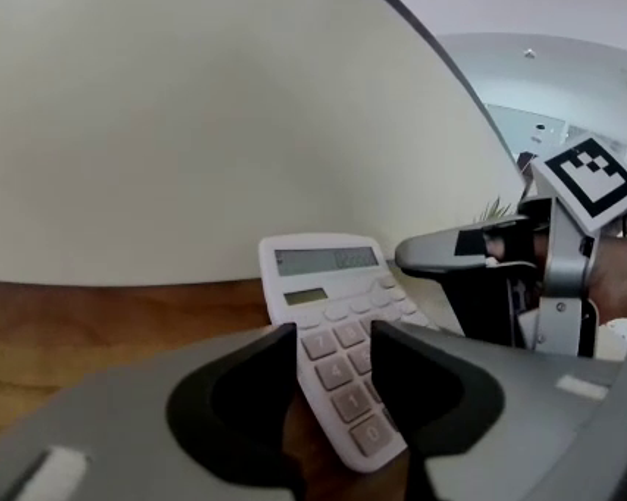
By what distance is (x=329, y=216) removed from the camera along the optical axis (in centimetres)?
19.4

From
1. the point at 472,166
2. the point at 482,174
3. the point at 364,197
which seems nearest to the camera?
the point at 364,197

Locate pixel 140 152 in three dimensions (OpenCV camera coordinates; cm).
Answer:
(-9.8, -5.1, 10.1)

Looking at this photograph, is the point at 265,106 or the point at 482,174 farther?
the point at 482,174

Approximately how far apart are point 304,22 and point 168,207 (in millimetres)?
147

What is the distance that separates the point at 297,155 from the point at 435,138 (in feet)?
0.590

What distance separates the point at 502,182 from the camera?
435 millimetres

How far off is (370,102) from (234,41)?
0.113 meters

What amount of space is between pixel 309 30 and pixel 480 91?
11.401ft

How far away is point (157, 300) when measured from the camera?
132 mm

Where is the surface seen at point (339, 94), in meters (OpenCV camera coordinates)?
(0.017, -0.114, 0.138)

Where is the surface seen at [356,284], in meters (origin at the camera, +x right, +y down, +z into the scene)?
(0.031, 0.026, 0.164)

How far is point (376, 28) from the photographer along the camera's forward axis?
0.117m

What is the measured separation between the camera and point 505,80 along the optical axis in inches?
61.04

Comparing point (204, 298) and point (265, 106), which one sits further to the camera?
point (204, 298)

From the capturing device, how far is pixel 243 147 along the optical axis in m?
0.129

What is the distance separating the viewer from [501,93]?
178.0 centimetres

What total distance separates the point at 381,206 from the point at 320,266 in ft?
0.351

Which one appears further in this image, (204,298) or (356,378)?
(204,298)

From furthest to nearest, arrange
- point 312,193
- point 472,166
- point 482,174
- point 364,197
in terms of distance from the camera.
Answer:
point 482,174, point 472,166, point 364,197, point 312,193

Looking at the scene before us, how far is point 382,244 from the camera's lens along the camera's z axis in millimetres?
257

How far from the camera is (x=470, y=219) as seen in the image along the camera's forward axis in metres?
0.391
